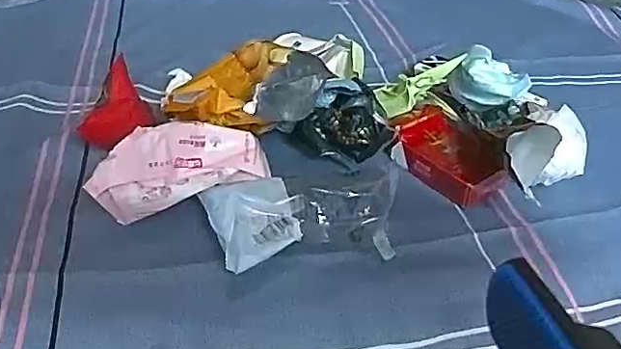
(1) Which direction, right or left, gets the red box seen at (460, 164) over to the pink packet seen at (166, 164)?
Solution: left
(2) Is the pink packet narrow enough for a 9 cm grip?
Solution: yep
